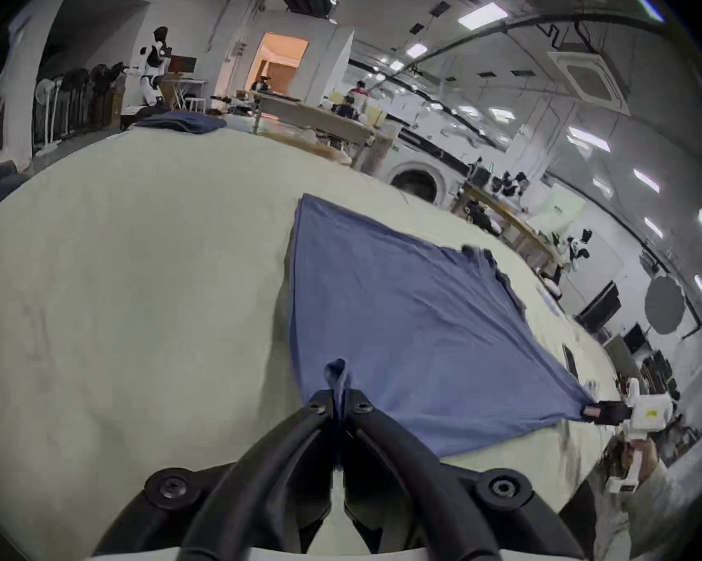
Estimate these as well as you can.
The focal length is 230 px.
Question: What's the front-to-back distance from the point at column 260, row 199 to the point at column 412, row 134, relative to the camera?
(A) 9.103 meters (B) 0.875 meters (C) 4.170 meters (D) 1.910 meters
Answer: (B) 0.875 meters

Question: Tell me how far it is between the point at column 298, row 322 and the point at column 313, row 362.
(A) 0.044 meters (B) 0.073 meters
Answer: (A) 0.044 meters

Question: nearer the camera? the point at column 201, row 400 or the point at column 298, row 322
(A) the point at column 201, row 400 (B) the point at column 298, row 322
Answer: (A) the point at column 201, row 400

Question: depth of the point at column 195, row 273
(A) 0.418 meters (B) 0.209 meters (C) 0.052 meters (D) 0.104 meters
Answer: (B) 0.209 meters

